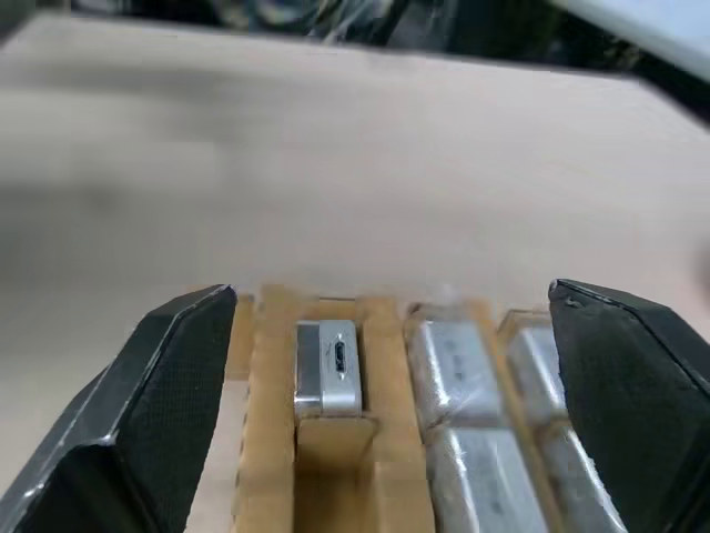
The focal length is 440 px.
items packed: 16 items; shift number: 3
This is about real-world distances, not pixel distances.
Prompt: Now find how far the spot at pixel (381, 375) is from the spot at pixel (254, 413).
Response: roughly 4.5 centimetres

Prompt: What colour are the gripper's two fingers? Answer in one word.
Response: Black

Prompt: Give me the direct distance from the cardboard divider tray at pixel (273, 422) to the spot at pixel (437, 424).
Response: Straight line: 5.3 centimetres.

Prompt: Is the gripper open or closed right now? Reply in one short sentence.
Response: The gripper is open.

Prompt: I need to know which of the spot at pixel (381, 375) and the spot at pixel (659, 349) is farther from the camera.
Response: The spot at pixel (381, 375).

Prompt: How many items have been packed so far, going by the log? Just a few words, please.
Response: 16 items

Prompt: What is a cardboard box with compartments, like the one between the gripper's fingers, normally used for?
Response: It is normally used to hold and protect items during storage or shipping.

